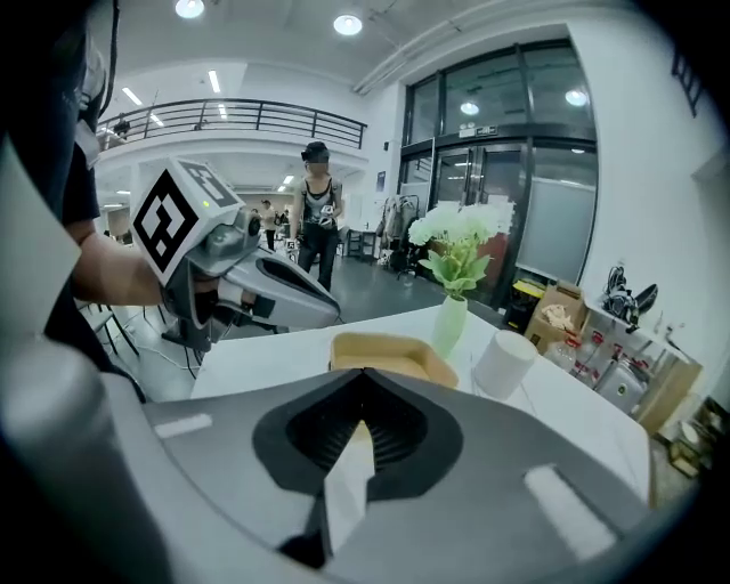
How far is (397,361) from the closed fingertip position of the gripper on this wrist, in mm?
205

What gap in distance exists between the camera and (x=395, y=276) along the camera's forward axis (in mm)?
3408

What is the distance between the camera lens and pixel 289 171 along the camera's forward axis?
153.48 inches

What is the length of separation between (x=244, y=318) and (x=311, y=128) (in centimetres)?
498.8

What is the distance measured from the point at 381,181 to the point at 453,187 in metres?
1.631

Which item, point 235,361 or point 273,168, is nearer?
point 235,361

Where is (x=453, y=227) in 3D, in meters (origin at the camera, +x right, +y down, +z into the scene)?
(0.134, -0.086, 0.241)

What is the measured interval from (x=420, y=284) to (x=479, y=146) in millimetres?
2610

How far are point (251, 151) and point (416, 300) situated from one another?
14.865 feet

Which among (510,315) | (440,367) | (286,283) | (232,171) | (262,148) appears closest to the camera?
(286,283)

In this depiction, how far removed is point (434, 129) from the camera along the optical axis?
257.8 centimetres

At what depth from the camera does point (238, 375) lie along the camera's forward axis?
0.754ft

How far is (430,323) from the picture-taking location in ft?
1.467

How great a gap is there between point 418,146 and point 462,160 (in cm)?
109.8

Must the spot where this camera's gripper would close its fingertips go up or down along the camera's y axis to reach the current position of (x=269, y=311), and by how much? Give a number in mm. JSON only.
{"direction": "up", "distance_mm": 31}

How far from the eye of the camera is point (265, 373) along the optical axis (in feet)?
0.814

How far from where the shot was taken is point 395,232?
11.372ft

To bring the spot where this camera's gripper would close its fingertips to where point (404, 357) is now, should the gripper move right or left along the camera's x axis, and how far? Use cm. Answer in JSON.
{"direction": "right", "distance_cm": 7.6}

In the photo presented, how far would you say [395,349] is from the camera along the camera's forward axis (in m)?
0.282

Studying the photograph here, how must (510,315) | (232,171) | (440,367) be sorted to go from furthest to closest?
(232,171)
(510,315)
(440,367)

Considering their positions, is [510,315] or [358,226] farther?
[358,226]

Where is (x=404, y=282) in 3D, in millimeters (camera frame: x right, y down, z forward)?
(721, -34, 3148)

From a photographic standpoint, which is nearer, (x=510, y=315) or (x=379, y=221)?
(x=510, y=315)

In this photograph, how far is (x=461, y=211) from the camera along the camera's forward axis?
0.230 m

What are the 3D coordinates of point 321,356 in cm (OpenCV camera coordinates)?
(-8.4, 13.7, 30.7)

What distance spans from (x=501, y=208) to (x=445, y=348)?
2.827 metres

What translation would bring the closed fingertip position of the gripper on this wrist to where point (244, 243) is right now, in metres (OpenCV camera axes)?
(-0.104, -0.090, 0.032)
